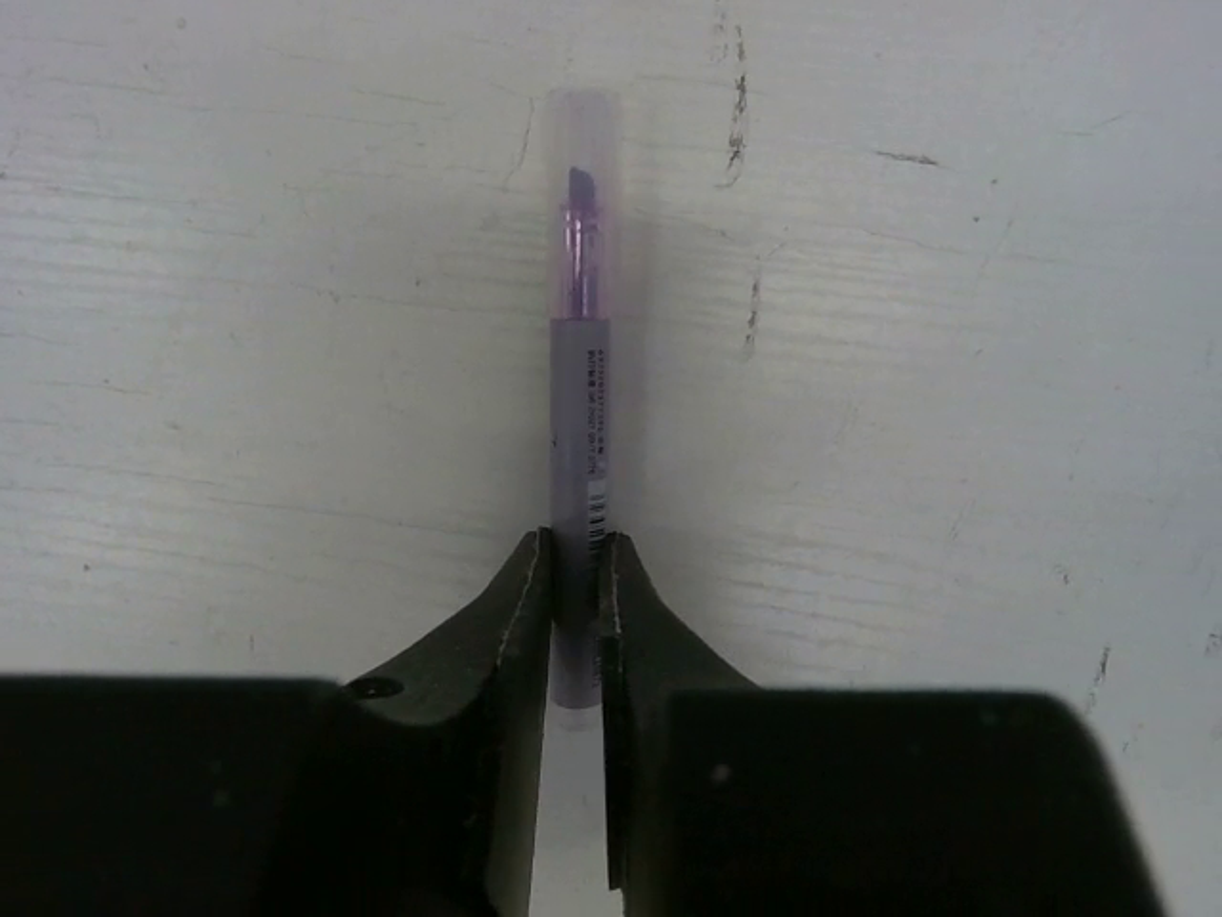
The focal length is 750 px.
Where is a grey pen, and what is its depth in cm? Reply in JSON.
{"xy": [583, 115], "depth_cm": 13.5}
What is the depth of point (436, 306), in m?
0.143
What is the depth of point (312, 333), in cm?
14.4
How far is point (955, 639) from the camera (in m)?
0.152
